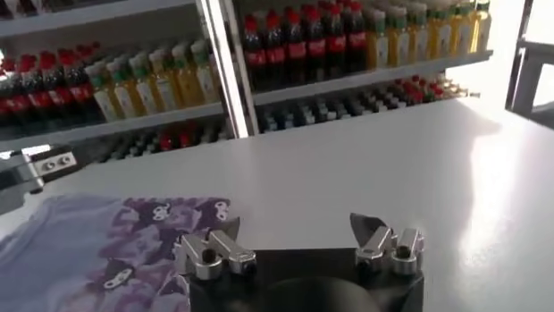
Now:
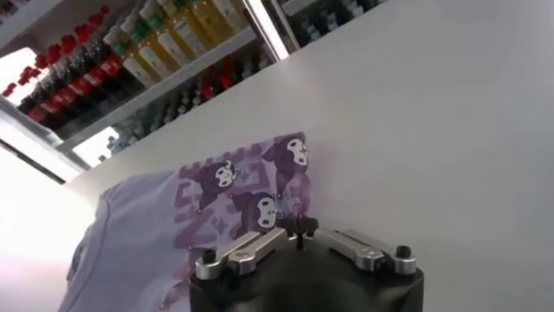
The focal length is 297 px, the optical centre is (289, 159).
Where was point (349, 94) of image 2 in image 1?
[275, 179]
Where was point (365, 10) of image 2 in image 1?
[315, 121]
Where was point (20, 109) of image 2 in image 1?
out of view
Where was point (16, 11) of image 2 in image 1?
[11, 19]
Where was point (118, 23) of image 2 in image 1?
[105, 61]
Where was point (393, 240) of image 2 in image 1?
hidden
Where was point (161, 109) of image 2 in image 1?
[112, 144]
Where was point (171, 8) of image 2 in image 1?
[158, 66]
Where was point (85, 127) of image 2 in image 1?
[23, 137]
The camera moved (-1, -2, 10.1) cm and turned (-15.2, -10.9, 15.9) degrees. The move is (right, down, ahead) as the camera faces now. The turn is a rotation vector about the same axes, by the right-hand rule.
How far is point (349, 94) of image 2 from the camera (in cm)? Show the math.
In image 1: (275, 179)
Lens distortion: small
Corrected for the turn = (275, 179) rotated by (15.2, 10.9, -15.9) degrees = (327, 95)
Shift in x = 327 - 349 = -22 px
Pixels from centre = 327 - 289 = 38 px
Depth = (focal length * move right - pixels from centre * move ahead) / shift = (297 * (-1) - 38 * 10.1) / (-22) = (-297 - 383.8) / (-22) = -680.8 / (-22) = 30.9 cm
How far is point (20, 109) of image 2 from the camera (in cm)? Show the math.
In image 1: out of view, so can't triangulate
Estimated depth: about 102.5 cm
